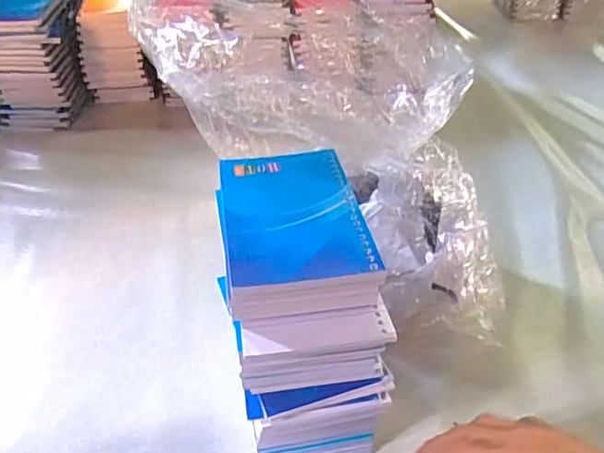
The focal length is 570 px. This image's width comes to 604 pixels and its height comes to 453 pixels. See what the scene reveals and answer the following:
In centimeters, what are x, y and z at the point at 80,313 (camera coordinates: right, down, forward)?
(-20.6, 8.1, 53.0)

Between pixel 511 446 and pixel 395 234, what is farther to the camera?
pixel 395 234

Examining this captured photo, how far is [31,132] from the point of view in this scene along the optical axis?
0.78 m

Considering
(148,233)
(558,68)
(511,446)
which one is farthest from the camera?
(558,68)

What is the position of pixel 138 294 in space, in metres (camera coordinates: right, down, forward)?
(-0.156, 0.065, 0.543)

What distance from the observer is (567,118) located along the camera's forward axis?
2.575ft

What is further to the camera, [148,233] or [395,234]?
[148,233]

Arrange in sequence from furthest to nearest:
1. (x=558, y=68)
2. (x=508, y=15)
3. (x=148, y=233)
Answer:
(x=508, y=15)
(x=558, y=68)
(x=148, y=233)

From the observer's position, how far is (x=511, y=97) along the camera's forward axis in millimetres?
818

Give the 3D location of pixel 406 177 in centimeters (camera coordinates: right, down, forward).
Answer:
(8.5, -4.0, 46.7)

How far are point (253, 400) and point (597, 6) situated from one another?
1.03 metres

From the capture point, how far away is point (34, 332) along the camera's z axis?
1.693 feet

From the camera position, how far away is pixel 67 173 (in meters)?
0.73

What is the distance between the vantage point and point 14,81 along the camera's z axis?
757 millimetres

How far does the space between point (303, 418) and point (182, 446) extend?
124 mm

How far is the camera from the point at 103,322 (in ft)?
1.70

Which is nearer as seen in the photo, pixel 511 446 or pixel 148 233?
pixel 511 446

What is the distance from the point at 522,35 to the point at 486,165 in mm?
473

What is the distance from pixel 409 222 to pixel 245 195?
0.555 ft

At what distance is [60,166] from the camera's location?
29.21 inches

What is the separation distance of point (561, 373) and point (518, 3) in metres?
0.81

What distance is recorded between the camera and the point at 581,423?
16.85 inches

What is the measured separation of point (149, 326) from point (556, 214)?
17.30 inches
